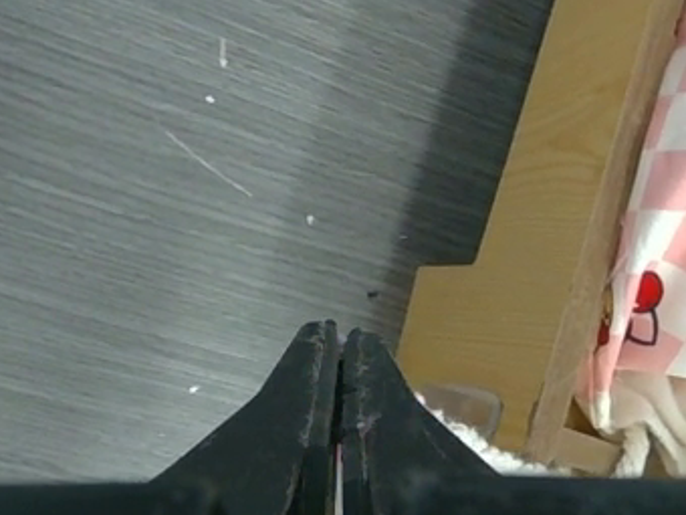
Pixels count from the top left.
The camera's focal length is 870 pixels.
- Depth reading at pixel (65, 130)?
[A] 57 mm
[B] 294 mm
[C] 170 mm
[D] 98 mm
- B
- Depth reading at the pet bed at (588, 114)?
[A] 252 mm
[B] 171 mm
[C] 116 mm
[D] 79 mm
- A
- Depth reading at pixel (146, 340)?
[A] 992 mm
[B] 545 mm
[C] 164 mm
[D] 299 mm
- D
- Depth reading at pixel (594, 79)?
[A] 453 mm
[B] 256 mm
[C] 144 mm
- B
